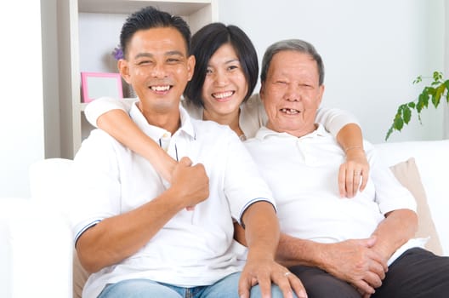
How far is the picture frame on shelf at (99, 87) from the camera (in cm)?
327.5
